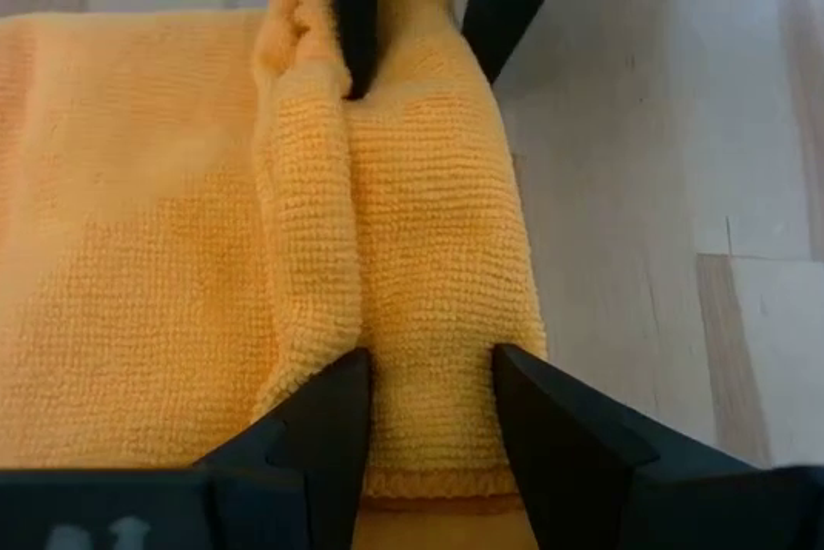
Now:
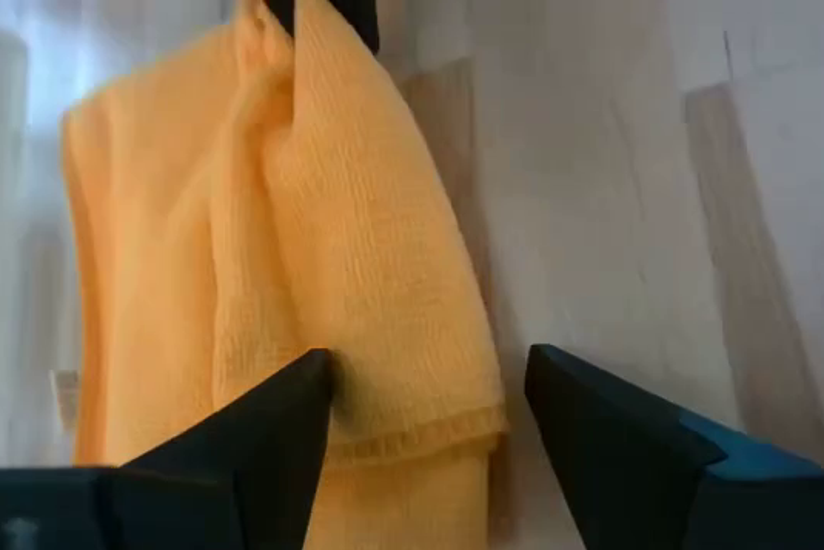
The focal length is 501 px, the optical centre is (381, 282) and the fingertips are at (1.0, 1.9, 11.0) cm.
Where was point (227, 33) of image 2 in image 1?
[245, 20]
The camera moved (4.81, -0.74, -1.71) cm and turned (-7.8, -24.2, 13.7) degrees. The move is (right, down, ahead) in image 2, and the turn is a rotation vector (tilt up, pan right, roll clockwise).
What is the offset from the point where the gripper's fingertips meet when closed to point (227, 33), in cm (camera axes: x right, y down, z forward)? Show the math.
Same point in image 1: (245, 20)
Lens distortion: small
With the camera's turn undone = (245, 20) rotated by (7.8, 24.2, -13.7) degrees = (388, -41)
Parallax in x = 388 - 227 = 161 px
Pixels from centre = 388 - 381 = 7 px
Depth = (focal length × move right - pixels from centre × move ahead) / parallax = (501 × 4.81 - 7 × (-1.71)) / 161 = (2409.81 - (-11.97)) / 161 = 2421.78 / 161 = 15.0 cm
Right of the camera = (x - centre x) × depth / focal length = (227 - 381) × 15.0 / 501 = -4.6 cm
Down from the camera = (y - centre y) × depth / focal length = (33 - 282) × 15.0 / 501 = -7.5 cm
Offset = (right, down, depth) - fingertips = (-4.6, -7.5, 15.0) - (1.0, 1.9, 11.0) = (-5.6, -9.4, 4.0) cm
Would the fingertips close on that exact spot? no
